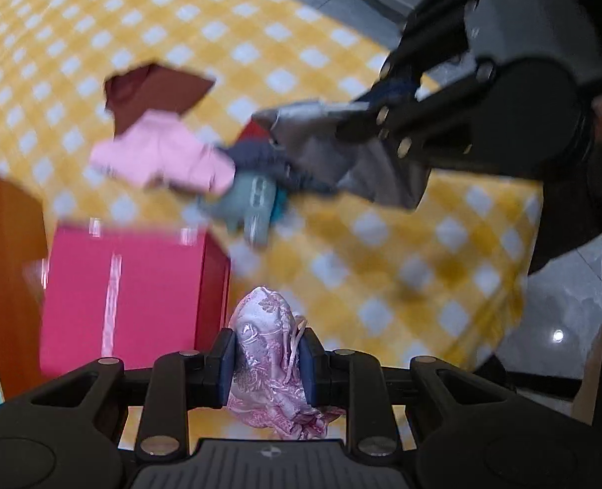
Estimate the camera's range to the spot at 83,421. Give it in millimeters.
58 mm
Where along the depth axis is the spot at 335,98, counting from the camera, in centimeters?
39.0 cm
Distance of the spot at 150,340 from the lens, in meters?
0.216 m
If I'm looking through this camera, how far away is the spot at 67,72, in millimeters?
396 mm
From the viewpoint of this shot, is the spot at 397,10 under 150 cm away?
yep
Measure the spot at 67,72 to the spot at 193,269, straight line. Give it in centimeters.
39.4 cm
